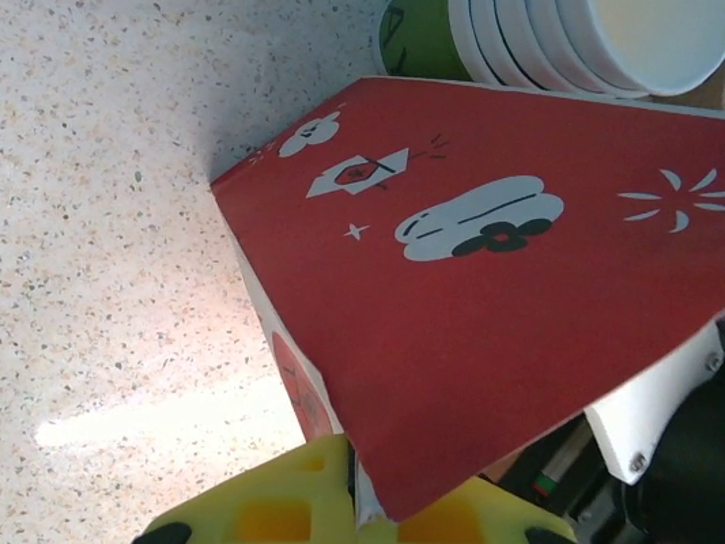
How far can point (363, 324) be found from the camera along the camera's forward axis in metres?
0.10

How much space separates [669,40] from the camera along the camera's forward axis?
194mm

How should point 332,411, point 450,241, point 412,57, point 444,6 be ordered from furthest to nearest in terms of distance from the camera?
point 412,57 > point 444,6 > point 450,241 > point 332,411

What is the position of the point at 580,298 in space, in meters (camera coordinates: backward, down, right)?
(-0.086, 0.004, 0.035)

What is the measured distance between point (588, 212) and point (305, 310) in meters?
0.06

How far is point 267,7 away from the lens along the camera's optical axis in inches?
11.42

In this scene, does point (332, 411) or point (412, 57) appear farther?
point (412, 57)

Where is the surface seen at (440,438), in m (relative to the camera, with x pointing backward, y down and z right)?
(-0.075, 0.024, 0.011)

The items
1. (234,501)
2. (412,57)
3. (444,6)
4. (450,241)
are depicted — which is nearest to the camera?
(234,501)

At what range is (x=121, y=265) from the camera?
0.28 metres

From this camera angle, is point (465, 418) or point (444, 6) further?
point (444, 6)

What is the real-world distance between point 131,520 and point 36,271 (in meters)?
0.16

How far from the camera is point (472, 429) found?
7.4cm

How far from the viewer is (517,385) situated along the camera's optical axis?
0.08 m

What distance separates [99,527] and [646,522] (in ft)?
0.95

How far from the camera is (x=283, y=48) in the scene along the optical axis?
298 mm

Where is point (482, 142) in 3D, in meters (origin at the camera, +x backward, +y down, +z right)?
(-0.147, -0.036, 0.033)

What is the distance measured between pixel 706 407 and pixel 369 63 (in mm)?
256

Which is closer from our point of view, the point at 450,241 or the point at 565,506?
the point at 450,241

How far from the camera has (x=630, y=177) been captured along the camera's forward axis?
0.10 metres

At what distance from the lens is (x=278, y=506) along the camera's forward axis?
70 millimetres

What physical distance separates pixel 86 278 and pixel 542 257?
0.828 ft

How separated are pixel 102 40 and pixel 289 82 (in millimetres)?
98
